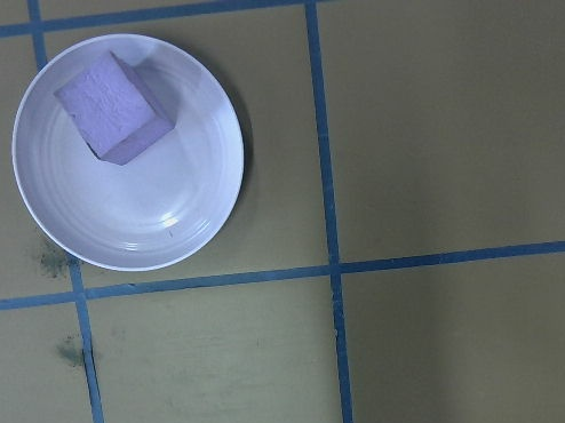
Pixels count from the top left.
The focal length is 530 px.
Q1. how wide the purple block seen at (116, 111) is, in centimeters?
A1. 6.4 centimeters

